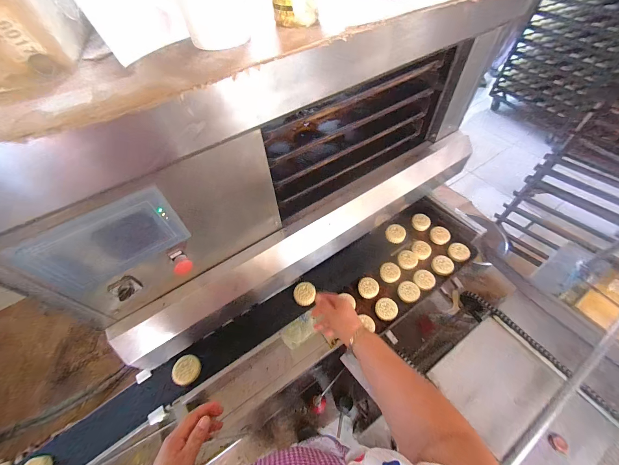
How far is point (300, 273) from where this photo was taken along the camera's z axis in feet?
2.778

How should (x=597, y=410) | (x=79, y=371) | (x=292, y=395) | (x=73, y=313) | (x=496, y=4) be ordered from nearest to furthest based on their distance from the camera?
(x=496, y=4) < (x=597, y=410) < (x=292, y=395) < (x=79, y=371) < (x=73, y=313)

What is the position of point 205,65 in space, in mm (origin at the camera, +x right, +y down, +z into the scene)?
(-138, -221, 344)

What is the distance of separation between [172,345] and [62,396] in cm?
128.8

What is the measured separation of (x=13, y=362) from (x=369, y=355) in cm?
210.4

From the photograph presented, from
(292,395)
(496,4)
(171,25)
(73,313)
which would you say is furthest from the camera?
(73,313)

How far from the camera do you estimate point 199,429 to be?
1.354 feet

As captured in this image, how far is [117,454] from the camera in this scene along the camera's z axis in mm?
673

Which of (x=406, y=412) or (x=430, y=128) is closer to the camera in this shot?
(x=406, y=412)

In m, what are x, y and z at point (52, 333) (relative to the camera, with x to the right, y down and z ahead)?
(-1.553, 0.610, 1.570)

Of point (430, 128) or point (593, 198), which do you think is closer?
point (430, 128)

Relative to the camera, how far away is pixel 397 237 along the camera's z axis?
97.7 cm

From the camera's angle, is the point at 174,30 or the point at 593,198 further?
the point at 593,198

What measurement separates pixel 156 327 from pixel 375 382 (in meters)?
0.526

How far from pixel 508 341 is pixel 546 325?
0.196 m

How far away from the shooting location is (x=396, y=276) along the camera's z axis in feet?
3.101

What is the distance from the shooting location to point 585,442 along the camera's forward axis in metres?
0.700

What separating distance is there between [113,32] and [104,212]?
0.259 meters

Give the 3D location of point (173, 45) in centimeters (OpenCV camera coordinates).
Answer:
(-20.2, -27.7, 38.5)

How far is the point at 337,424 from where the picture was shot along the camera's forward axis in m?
1.235

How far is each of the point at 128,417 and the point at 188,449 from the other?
0.480 m

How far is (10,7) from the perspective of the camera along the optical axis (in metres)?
0.292

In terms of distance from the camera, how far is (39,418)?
1.173m
